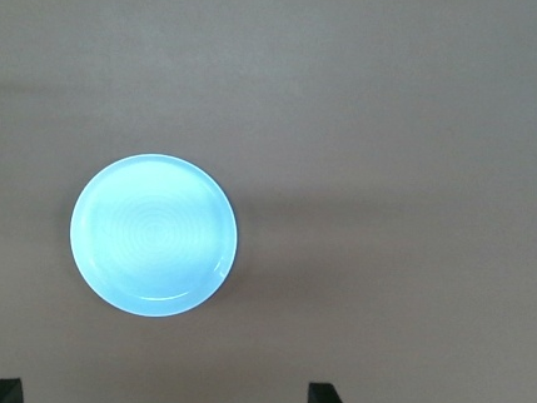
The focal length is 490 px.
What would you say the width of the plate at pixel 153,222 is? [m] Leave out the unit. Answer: 0.184
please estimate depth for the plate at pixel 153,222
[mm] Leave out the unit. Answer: 545
